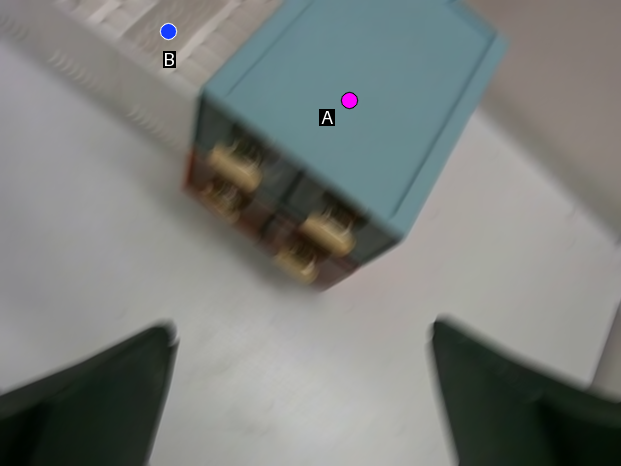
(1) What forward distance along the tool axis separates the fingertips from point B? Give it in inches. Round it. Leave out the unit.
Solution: 14
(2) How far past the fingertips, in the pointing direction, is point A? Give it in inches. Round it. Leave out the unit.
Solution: 8
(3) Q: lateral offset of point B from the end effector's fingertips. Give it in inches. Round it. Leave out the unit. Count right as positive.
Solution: -5
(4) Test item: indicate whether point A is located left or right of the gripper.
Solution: right
